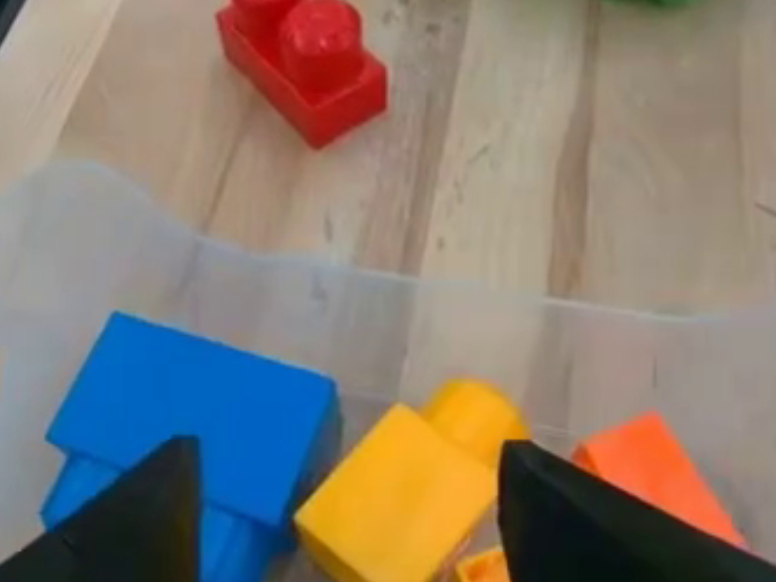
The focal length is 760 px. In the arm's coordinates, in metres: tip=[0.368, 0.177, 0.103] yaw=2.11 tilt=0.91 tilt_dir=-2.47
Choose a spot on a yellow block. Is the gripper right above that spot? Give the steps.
Yellow block: pixel (400, 503)
Spot straight below the gripper: (381, 574)
Offset right in the image ~ 0.005 m
Offset up in the image ~ 0.014 m
Image right, in the arm's axes = (cos(yaw), sin(yaw)) = (cos(2.11), sin(2.11)) = (-0.513, 0.858)
Image up, in the arm's axes = (-sin(yaw), cos(yaw)) = (-0.858, -0.513)
Move = offset right * image right + offset up * image up = 0.005 * (-0.513, 0.858) + 0.014 * (-0.858, -0.513) = (-0.015, -0.003) m
Target = tip + move = (0.368, 0.177) + (-0.015, -0.003) = (0.353, 0.174) m
Length of the move = sqrt((-0.015)**2 + (-0.003)**2) = 0.015 m
Lined up (within 0.02 m)? 0.015 < 0.02, so yes
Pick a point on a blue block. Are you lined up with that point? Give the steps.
Blue block: pixel (167, 384)
Spot straight below the gripper: (381, 574)
Offset right in the image ~ -0.049 m
Offset up in the image ~ 0.046 m
Image right, in the arm's axes = (cos(yaw), sin(yaw)) = (cos(2.11), sin(2.11)) = (-0.513, 0.858)
Image up, in the arm's axes = (-sin(yaw), cos(yaw)) = (-0.858, -0.513)
Move = offset right * image right + offset up * image up = -0.049 * (-0.513, 0.858) + 0.046 * (-0.858, -0.513) = (-0.014, -0.066) m
Target = tip + move = (0.368, 0.177) + (-0.014, -0.066) = (0.354, 0.111) m
Length of the move = sqrt((-0.014)**2 + (-0.066)**2) = 0.067 m
Lined up (within 0.02 m)? 0.067 >= 0.02, so no
